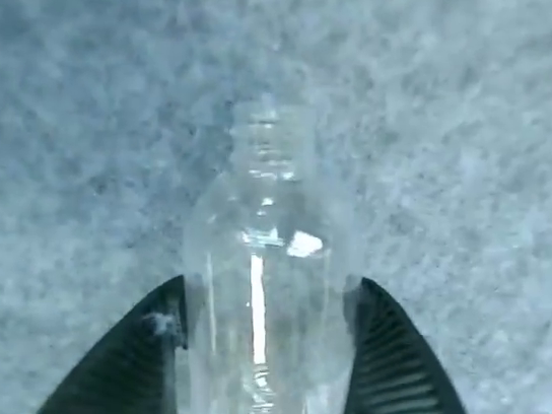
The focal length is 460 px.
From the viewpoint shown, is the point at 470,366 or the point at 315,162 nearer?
the point at 315,162

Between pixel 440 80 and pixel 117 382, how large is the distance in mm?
97

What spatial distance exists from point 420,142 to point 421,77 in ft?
0.052

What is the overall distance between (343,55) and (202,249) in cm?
6.0

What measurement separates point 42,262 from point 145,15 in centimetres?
7.2

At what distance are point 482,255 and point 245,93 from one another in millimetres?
78

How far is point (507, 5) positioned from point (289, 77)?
0.172ft

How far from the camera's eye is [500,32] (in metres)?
0.108

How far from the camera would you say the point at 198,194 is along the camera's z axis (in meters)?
0.120

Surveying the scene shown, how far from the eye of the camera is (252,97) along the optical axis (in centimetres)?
11.2

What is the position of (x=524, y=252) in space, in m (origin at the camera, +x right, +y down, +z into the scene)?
(0.069, 0.012, 0.127)

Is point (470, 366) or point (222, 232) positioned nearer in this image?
point (222, 232)

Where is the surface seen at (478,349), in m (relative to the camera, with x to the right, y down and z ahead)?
(0.061, 0.043, 0.140)

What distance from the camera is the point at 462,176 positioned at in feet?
0.393

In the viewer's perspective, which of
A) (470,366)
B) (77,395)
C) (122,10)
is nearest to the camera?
(77,395)

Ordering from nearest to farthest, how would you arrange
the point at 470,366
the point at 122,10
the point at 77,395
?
the point at 77,395 < the point at 122,10 < the point at 470,366

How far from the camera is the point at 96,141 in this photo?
11.5cm

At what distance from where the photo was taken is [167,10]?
10.4 cm

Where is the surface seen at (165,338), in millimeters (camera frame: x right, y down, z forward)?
(-24, 28, 99)

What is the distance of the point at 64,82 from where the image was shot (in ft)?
0.359

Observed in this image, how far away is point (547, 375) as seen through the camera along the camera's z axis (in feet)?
0.469

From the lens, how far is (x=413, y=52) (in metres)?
0.109
